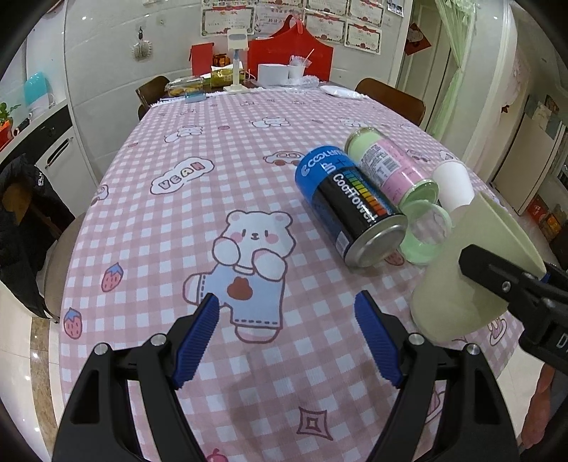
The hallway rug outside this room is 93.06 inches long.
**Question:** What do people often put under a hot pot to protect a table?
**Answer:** A trivet

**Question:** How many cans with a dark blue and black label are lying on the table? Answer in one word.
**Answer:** One

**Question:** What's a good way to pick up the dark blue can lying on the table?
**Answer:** Grip it gently around its middle

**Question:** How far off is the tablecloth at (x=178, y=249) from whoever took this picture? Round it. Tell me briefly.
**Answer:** 0.19 m or so.

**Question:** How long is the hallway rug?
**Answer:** 93.06 inches

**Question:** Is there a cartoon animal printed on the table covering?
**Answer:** Yes, a cartoon animal is printed on it.

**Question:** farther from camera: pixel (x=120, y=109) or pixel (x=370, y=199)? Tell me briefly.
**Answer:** Pixel (x=120, y=109), I'd say.

